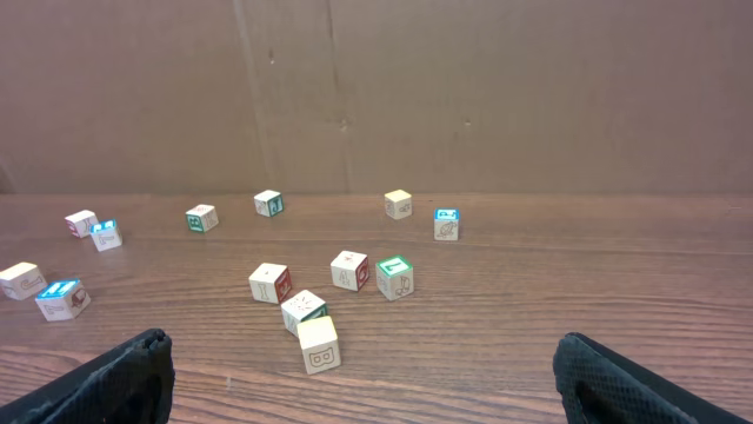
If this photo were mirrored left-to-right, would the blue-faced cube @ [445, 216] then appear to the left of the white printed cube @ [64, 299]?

yes

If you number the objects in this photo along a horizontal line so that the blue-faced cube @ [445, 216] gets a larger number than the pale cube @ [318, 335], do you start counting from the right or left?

left

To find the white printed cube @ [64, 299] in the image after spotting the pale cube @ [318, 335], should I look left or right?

left

